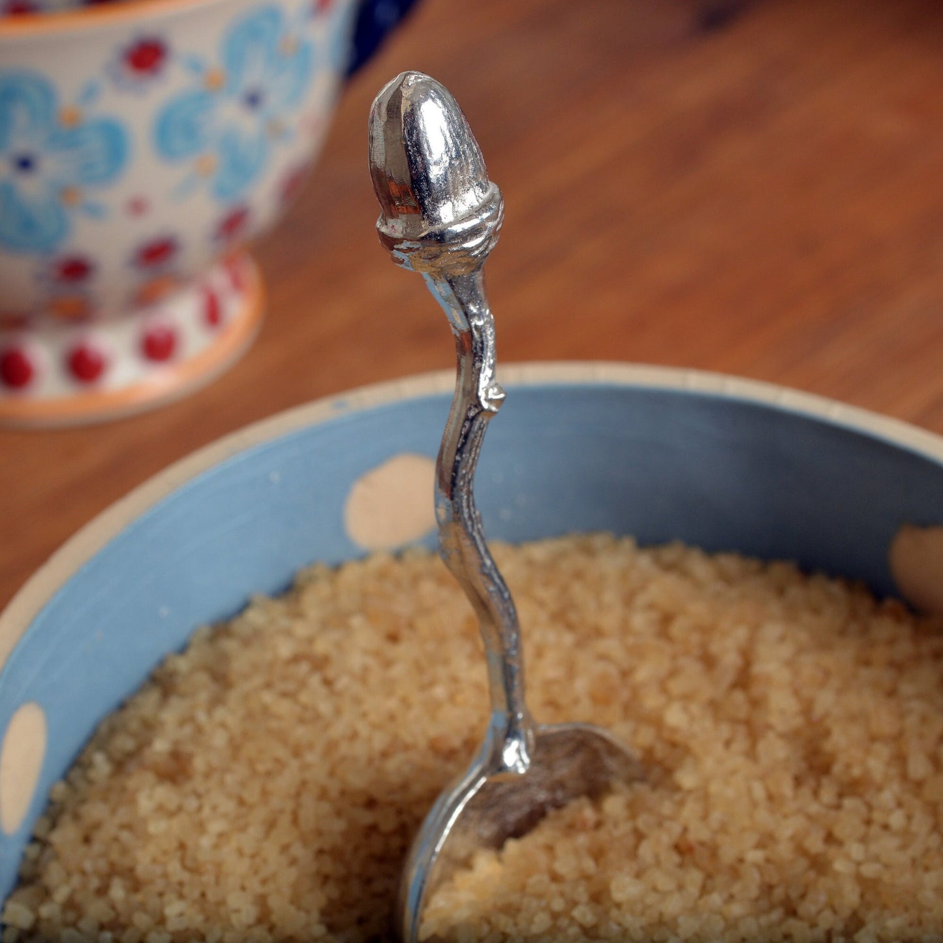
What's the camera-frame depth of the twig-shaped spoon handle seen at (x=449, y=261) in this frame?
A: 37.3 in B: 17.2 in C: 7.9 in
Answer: C
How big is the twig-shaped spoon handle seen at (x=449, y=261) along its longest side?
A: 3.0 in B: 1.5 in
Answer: A
